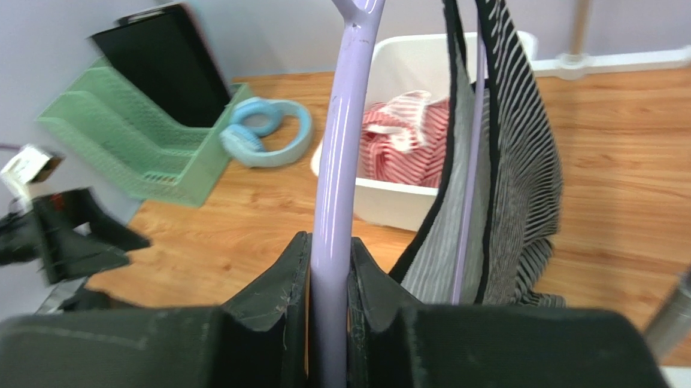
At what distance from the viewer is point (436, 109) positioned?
64.0 cm

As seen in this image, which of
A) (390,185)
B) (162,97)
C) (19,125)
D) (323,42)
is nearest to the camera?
(390,185)

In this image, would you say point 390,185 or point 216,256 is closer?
point 390,185

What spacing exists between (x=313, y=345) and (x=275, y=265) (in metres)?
0.023

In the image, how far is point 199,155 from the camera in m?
0.852

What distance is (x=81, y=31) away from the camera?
845 mm

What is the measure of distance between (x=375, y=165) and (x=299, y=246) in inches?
21.78

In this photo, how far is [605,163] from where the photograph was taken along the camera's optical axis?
63.9cm

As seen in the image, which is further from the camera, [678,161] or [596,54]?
[596,54]

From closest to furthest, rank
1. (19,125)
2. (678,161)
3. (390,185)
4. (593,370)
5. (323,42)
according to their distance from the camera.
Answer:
(593,370)
(390,185)
(678,161)
(19,125)
(323,42)

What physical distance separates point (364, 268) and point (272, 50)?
106.4cm

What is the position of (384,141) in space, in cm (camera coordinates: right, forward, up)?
(6.3, 63.8, 8.5)

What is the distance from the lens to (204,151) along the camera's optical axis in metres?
0.862

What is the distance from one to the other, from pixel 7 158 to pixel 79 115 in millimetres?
161

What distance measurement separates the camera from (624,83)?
72.3 cm

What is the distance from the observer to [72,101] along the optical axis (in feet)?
2.673

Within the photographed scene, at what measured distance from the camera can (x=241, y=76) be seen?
117.1 centimetres

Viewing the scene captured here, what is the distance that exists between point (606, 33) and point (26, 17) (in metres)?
1.149

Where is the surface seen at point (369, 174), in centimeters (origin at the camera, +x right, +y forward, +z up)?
(4.2, 67.4, 3.3)

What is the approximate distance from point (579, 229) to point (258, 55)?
0.902m

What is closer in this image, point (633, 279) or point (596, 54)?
point (633, 279)

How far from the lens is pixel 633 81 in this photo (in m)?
0.720

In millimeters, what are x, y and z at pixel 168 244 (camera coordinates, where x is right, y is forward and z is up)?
(-389, 832, -112)
